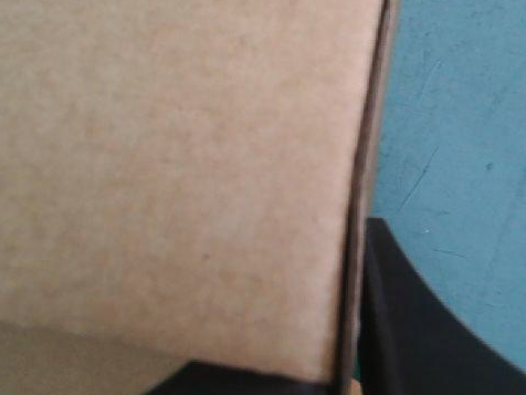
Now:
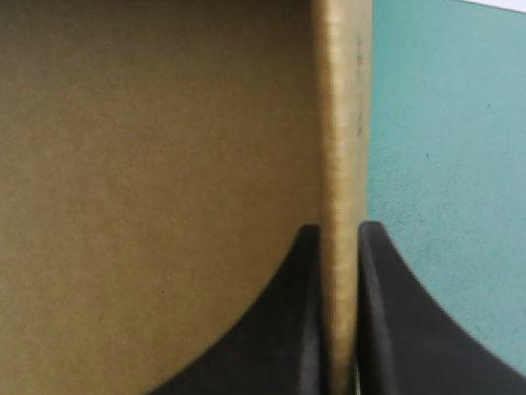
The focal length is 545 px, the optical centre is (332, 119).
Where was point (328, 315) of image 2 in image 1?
on the gripper
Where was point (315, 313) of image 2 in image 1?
on the gripper
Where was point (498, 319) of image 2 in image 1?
out of view
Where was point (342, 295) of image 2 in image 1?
moved
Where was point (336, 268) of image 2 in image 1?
moved
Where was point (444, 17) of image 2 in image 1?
out of view
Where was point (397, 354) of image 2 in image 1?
on the gripper
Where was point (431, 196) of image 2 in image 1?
out of view
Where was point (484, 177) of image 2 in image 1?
out of view
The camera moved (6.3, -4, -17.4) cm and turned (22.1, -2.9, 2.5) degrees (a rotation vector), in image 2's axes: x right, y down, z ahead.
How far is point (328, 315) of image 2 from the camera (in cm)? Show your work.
Match in image 1: it moves with the camera, so can't triangulate
Depth by eye ≈ 8.4 cm
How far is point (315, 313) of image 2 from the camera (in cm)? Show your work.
Match in image 1: it moves with the camera, so can't triangulate
Depth by eye ≈ 8.3 cm
